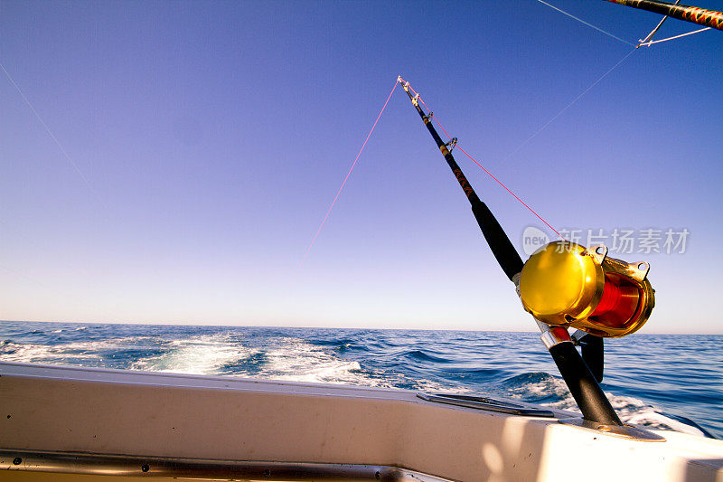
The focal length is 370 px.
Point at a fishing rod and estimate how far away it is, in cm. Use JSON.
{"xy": [566, 296], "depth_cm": 58.5}
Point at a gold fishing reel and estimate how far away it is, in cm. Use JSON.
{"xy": [586, 289], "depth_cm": 57.0}
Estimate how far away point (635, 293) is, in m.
0.594
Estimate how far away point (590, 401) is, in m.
0.724
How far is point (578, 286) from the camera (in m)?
0.574
